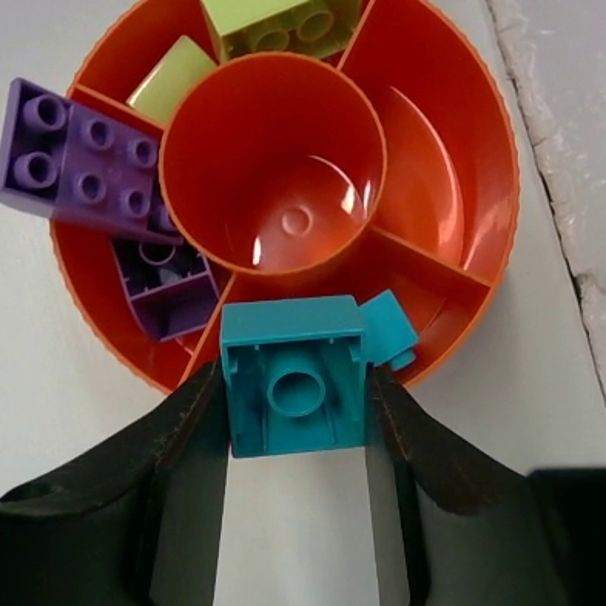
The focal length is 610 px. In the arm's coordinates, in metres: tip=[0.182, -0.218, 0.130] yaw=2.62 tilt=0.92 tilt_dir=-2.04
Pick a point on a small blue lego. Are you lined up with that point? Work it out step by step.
Small blue lego: at (393, 338)
Going straight down, the gripper lands at: (299, 382)
Gap right in the image ≈ 0.025 m
Gap up in the image ≈ 0.010 m
Image right, in the arm's axes = (cos(yaw), sin(yaw)) = (cos(2.62), sin(2.62)) = (-0.867, 0.498)
Image up, in the arm's axes = (-sin(yaw), cos(yaw)) = (-0.498, -0.867)
Move = gap right * image right + gap up * image up = 0.025 * (-0.867, 0.498) + 0.010 * (-0.498, -0.867) = (-0.027, 0.004) m
Goal = tip + move = (0.182, -0.218) + (-0.027, 0.004) = (0.155, -0.214) m
Distance to move = sqrt((-0.027)^2 + 0.004^2) = 0.027 m
Lined up (within 0.02 m)? 0.027 >= 0.02, so no
